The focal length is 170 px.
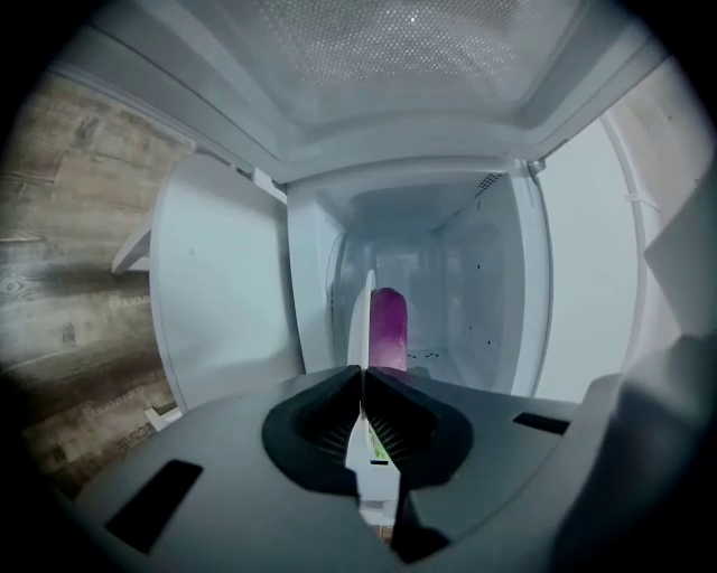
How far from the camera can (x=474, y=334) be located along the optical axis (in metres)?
0.24

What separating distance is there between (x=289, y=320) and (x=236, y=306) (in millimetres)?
58

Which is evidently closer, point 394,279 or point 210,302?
point 210,302

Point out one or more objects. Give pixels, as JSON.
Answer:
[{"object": "eggplant", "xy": [390, 326]}, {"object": "plate", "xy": [365, 326]}]

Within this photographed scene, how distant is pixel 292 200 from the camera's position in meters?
0.13

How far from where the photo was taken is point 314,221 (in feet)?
0.45

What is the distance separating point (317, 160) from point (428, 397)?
0.14 metres

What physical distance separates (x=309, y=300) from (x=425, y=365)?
1.026 feet

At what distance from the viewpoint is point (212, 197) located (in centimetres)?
7.2

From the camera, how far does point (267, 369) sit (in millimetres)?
108

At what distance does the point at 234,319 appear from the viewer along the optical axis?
0.09 meters

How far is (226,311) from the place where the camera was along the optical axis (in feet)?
0.27

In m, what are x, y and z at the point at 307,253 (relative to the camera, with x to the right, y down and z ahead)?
(-0.045, -0.028, 0.141)

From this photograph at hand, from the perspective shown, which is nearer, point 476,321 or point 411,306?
point 476,321

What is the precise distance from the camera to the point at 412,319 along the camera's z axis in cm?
37.0

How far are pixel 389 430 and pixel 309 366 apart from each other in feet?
0.32

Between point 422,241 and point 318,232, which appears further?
point 422,241

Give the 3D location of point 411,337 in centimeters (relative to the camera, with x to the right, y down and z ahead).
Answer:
(12.1, 12.1, 37.3)
